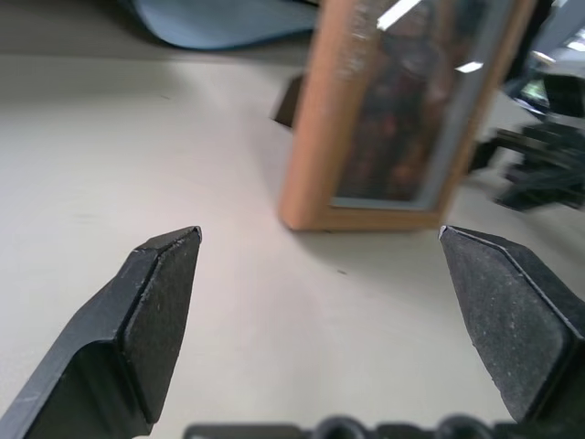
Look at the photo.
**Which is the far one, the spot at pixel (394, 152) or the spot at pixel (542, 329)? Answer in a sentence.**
Checking the spot at pixel (394, 152) against the spot at pixel (542, 329), the farther from the camera turns out to be the spot at pixel (394, 152).

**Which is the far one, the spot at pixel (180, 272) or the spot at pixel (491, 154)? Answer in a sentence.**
Checking the spot at pixel (180, 272) against the spot at pixel (491, 154), the farther from the camera turns out to be the spot at pixel (491, 154).

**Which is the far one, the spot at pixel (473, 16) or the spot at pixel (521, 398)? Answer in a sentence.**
Checking the spot at pixel (473, 16) against the spot at pixel (521, 398), the farther from the camera turns out to be the spot at pixel (473, 16).

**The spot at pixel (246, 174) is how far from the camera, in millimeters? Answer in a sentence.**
The range from the camera to the spot at pixel (246, 174) is 214 mm.

